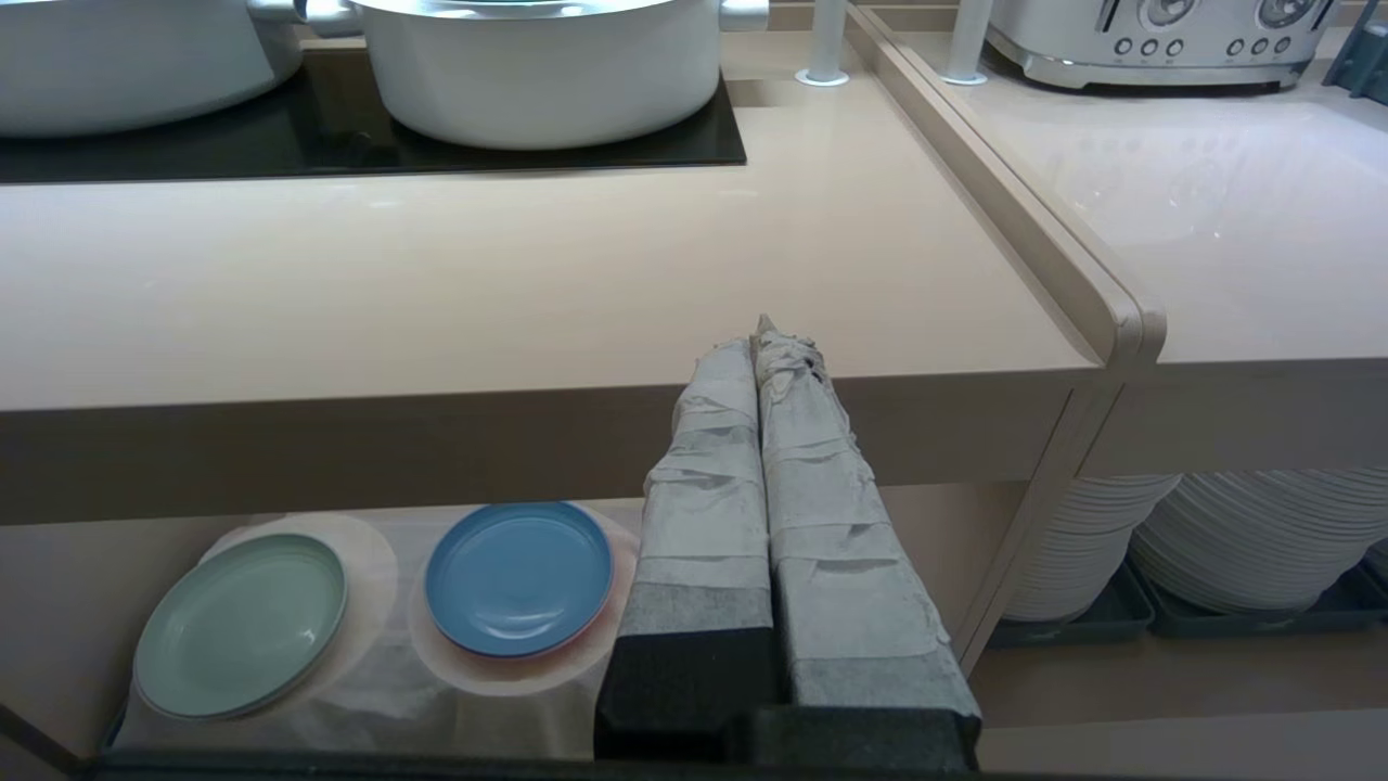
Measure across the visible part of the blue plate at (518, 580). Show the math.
Real size ≈ 19.1 cm
Edge pixels: (425, 580), (611, 580)
Size in the image = 611 - 425 = 186 px
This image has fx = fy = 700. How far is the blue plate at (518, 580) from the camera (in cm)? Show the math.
Depth = focal length × real size / size in the image = 700 × 19.1 / 186 = 71.9 cm
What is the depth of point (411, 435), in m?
0.365
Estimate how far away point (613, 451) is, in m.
0.383
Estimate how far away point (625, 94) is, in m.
0.553
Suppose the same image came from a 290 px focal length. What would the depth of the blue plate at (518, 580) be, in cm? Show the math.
Depth = focal length × real size / size in the image = 290 × 19.1 / 186 = 29.8 cm
